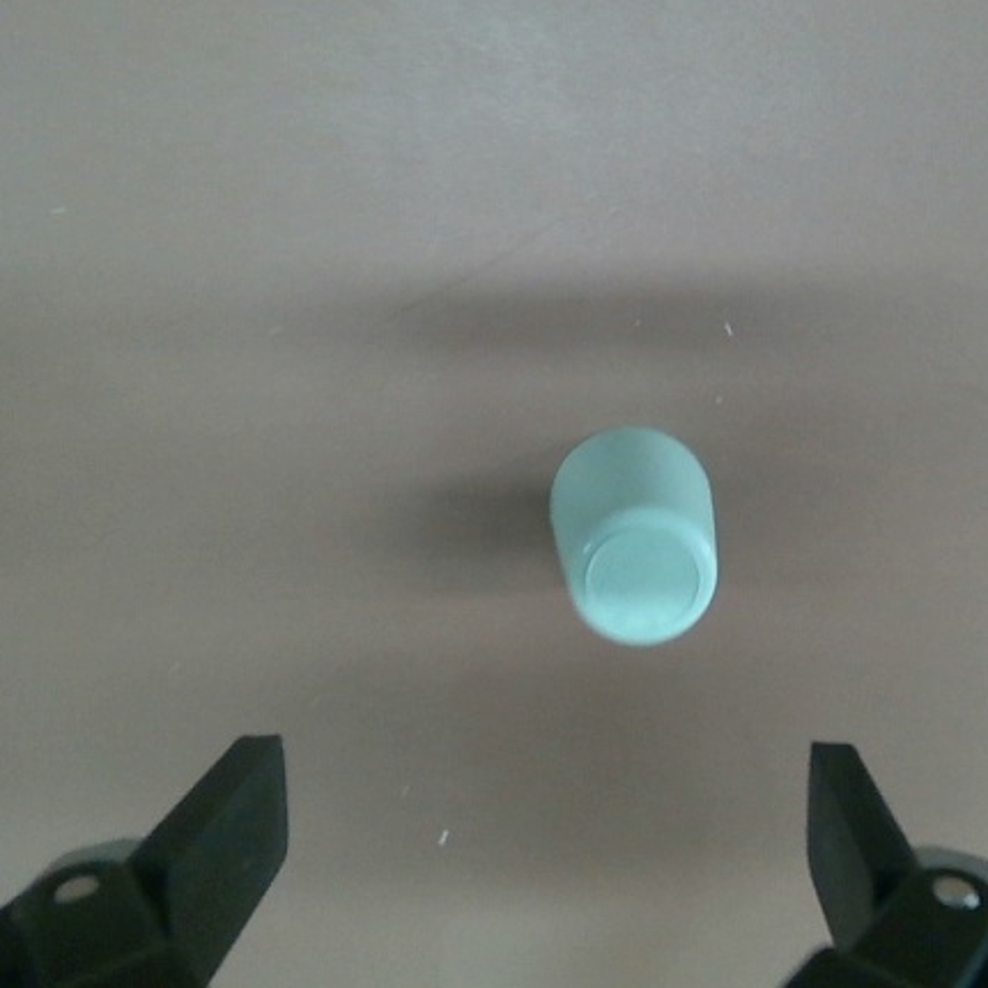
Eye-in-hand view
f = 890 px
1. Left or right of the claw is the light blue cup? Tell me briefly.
Going by the photo, right.
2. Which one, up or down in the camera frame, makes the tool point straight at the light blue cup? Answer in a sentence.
I'd say up.
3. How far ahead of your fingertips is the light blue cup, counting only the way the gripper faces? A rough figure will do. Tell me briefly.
Something like 19 cm.
